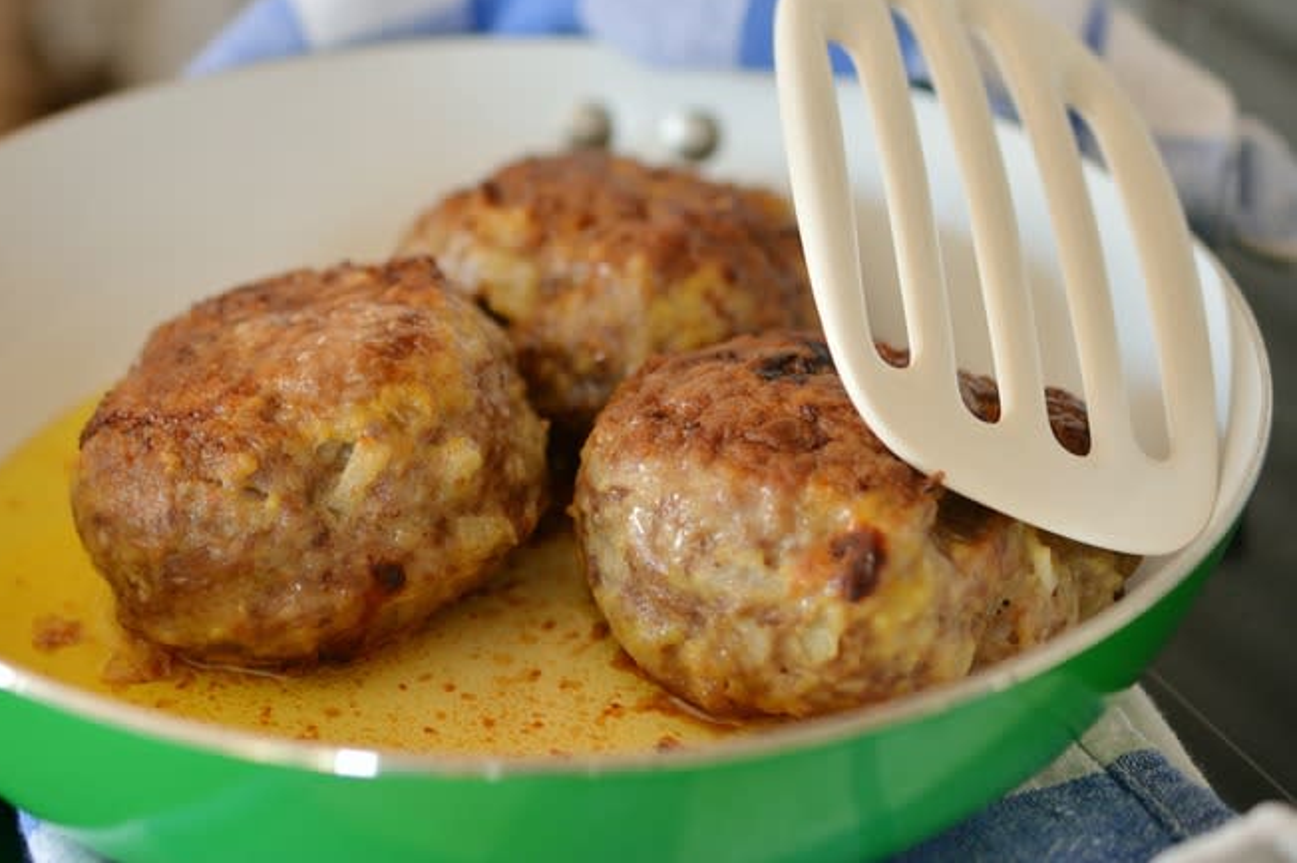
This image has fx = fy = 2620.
the meatball at 802,541 span across: 3in
nearer of the meatball at 802,541 and the white pan interior: The meatball
3D distance between the white pan interior at 217,221 and the meatball at 802,541: 7in
